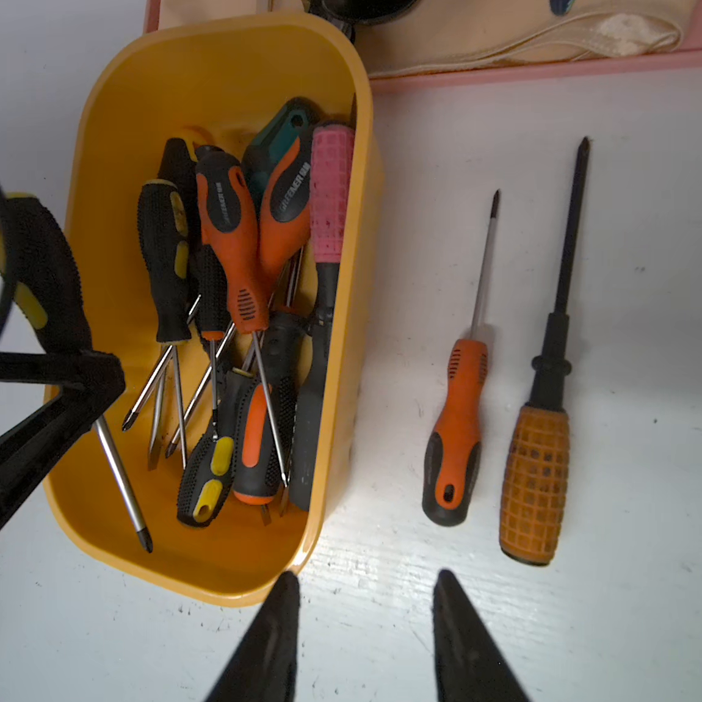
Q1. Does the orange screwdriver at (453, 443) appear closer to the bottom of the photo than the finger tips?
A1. no

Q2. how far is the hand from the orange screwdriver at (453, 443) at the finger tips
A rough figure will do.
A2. 11 centimetres

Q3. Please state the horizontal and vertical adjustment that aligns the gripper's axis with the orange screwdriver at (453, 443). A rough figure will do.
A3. right 4 centimetres and down 3 centimetres

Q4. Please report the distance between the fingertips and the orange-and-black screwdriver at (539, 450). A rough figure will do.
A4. 12 centimetres

